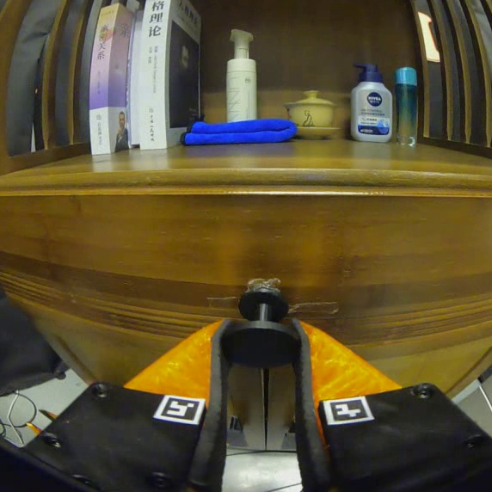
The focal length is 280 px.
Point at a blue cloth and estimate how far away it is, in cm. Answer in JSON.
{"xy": [259, 131], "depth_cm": 32.4}
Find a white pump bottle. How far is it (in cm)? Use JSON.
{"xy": [240, 66], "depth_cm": 33.8}
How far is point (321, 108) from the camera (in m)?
0.362
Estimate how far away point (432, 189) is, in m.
0.136
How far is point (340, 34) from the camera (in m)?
0.391
